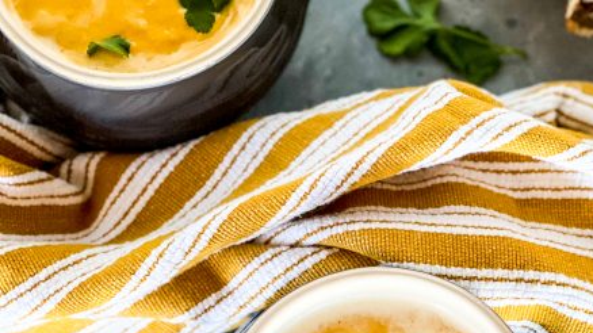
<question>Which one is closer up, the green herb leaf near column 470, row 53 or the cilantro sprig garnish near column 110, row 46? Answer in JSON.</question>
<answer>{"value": "cilantro sprig garnish"}</answer>
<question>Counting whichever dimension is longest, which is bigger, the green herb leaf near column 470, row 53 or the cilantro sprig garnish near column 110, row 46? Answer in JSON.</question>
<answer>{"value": "green herb leaf"}</answer>
